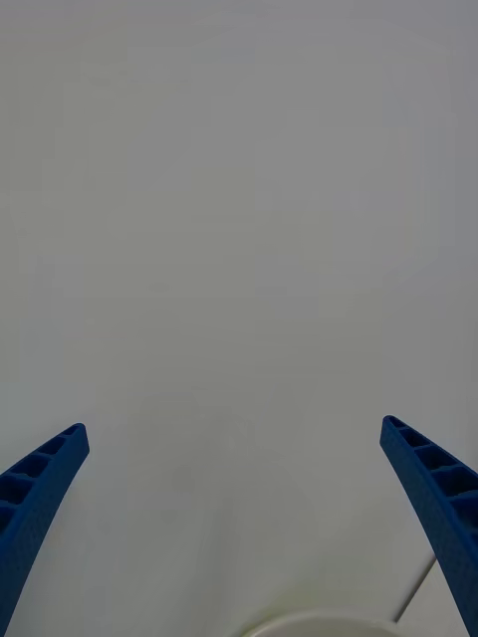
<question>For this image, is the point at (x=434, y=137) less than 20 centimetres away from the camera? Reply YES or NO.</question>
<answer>NO</answer>
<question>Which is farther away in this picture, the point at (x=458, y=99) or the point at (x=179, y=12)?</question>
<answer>the point at (x=458, y=99)</answer>
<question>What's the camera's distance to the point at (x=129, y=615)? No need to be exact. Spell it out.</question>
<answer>twenty-one centimetres</answer>
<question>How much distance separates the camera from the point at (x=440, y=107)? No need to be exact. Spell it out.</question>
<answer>thirty-four centimetres</answer>
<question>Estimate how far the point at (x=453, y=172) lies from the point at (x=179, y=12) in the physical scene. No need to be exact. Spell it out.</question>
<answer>twenty-seven centimetres</answer>
